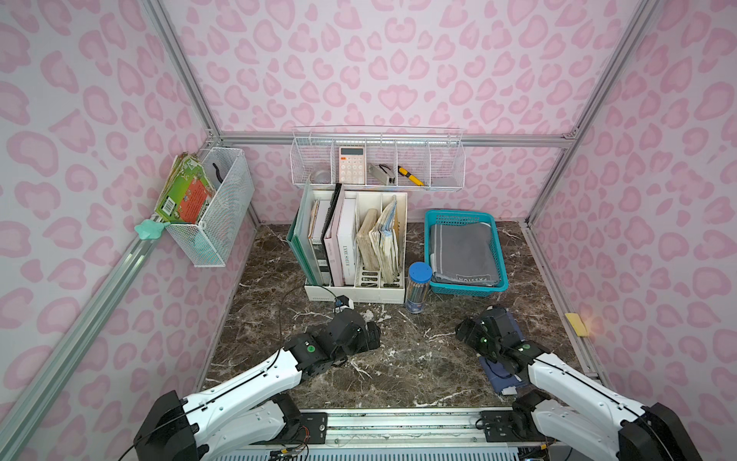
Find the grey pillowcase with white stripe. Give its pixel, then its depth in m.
(460, 253), 1.012 m
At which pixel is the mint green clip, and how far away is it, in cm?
(147, 230), 63.1 cm
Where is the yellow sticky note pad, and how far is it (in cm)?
(581, 330), 95.5 cm
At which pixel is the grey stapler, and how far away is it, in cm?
(381, 171), 101.1 cm
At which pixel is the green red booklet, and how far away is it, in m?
(188, 188), 0.746 m
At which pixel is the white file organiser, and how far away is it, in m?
(361, 236), 0.926 m
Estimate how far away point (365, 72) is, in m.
0.839
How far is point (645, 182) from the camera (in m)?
0.743
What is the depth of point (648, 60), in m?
0.732
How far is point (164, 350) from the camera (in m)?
0.757
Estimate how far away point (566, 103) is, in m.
0.898
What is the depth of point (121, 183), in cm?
63.2
